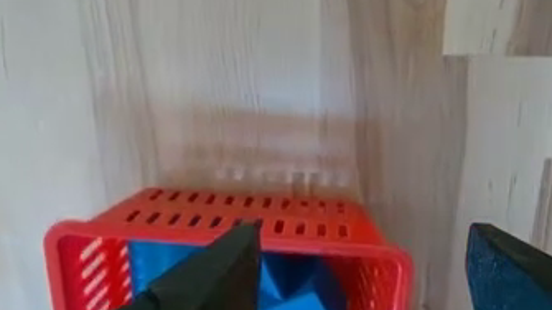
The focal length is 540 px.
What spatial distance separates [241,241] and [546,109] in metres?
0.16

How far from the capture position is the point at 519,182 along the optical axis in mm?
214

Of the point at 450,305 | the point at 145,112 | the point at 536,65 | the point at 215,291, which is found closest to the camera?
the point at 215,291

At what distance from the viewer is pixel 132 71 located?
21.2 centimetres

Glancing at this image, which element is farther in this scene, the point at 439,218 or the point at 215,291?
the point at 439,218

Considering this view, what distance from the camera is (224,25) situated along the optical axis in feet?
0.66

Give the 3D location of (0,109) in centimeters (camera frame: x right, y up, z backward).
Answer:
(-11.0, 1.8, -22.4)

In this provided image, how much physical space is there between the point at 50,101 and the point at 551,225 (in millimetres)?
214

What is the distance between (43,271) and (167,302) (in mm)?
207

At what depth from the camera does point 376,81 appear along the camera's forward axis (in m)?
0.20

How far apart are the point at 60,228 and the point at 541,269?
0.14m

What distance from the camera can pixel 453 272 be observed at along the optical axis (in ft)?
0.76

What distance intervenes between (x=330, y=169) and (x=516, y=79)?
0.265ft

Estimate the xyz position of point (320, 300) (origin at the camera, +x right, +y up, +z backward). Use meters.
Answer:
(0.017, -0.056, -0.202)

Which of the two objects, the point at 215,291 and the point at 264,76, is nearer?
the point at 215,291

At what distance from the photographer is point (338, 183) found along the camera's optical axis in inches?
8.70

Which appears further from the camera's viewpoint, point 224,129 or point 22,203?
point 22,203

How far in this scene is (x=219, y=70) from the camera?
0.683ft

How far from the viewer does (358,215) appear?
0.21m

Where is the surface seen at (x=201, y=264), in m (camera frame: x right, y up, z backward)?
(-0.011, -0.017, -0.085)

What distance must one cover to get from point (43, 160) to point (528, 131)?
0.654 feet

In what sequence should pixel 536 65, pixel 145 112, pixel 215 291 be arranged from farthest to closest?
pixel 145 112, pixel 536 65, pixel 215 291

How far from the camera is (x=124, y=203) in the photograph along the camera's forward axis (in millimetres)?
204
